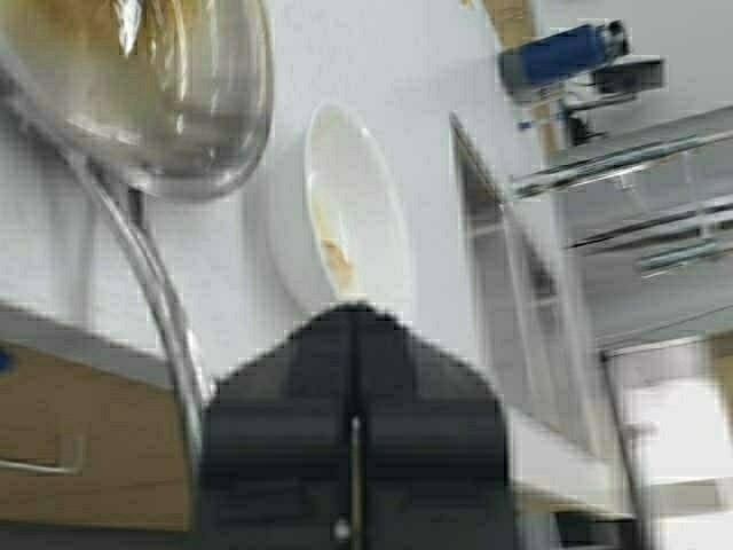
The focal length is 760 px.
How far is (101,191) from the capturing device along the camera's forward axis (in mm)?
286

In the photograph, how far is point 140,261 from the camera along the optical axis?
27.7 cm
